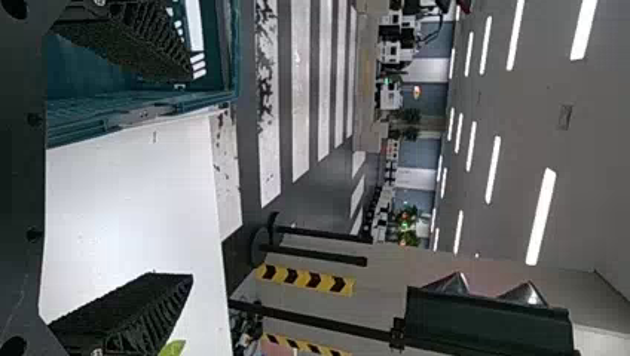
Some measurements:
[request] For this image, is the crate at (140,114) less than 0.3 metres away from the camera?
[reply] yes
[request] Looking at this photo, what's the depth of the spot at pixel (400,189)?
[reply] From the viewpoint of this photo, the spot at pixel (400,189) is 14.38 metres away.
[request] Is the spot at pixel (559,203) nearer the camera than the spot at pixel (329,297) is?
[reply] no
